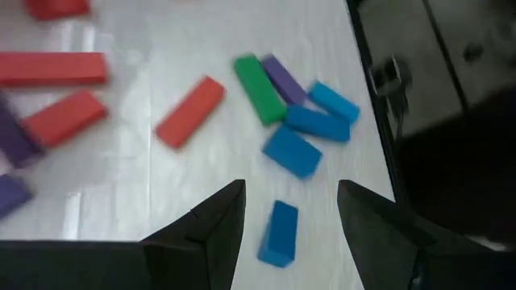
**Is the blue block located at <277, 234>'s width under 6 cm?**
yes

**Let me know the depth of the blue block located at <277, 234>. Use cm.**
Its depth is about 26.1 cm.

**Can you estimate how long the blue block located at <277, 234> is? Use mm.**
Roughly 63 mm.

